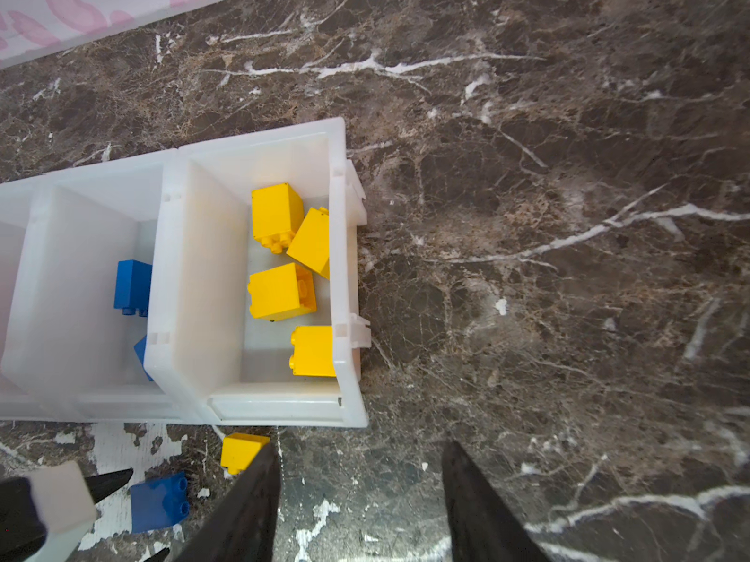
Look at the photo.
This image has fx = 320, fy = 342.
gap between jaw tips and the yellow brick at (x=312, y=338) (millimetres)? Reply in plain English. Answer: The straight-line distance between the gripper tips and the yellow brick at (x=312, y=338) is 133 mm.
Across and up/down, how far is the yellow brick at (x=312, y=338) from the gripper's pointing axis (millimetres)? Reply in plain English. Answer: Aligning the claw with the yellow brick at (x=312, y=338) in the gripper frame takes 30 mm left and 48 mm down.
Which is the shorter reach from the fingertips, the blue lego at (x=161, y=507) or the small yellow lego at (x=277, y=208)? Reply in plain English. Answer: The jaws are nearer to one of the blue lego at (x=161, y=507) and the small yellow lego at (x=277, y=208), namely the small yellow lego.
